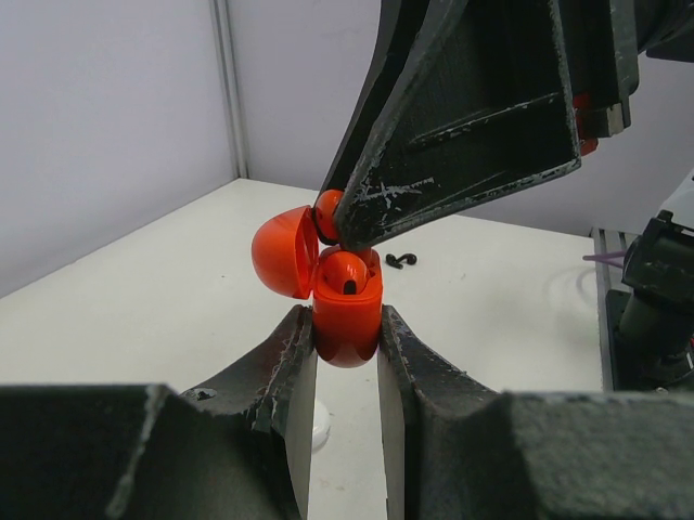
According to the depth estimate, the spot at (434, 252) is 63.9 centimetres from the camera.
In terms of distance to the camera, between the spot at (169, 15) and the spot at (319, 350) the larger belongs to the spot at (169, 15).
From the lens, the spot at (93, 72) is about 62.1 centimetres away.
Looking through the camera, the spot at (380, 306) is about 12.0 centimetres away.
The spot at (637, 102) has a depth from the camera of 61.9 centimetres.
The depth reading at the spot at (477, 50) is 12.0 centimetres.
